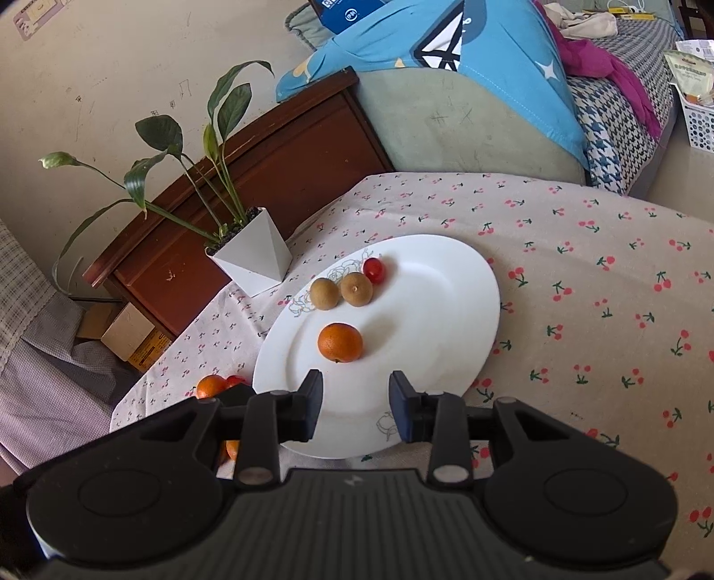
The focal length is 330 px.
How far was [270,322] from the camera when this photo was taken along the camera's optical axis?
344 millimetres

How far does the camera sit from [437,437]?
0.07 m

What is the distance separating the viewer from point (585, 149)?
0.28 metres

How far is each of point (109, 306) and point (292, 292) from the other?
631 millimetres

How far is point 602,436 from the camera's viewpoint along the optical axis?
119 millimetres

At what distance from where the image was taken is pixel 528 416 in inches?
2.96

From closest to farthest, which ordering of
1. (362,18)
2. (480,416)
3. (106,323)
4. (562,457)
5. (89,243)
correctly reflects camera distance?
(562,457)
(480,416)
(362,18)
(106,323)
(89,243)

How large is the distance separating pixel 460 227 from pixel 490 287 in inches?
3.97

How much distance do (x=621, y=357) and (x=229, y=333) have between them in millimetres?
387

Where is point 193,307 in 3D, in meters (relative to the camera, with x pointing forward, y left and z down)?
(0.455, 0.234, 0.011)

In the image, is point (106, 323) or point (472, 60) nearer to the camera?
point (472, 60)

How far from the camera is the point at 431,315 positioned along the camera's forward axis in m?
0.23

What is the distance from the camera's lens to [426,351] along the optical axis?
0.686 feet

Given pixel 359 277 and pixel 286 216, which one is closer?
pixel 359 277

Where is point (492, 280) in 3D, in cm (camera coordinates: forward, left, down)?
(20.5, -9.3, -1.3)

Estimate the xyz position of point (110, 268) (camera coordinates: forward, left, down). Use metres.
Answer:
(0.362, 0.325, -0.043)

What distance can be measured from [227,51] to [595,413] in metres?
0.96

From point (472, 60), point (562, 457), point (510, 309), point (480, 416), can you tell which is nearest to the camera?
point (562, 457)

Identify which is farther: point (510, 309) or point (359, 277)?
point (359, 277)

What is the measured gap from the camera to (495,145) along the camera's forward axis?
0.33 m

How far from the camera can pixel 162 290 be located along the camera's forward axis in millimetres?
422

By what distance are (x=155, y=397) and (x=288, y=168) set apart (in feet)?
1.21

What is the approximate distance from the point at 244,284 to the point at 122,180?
568mm
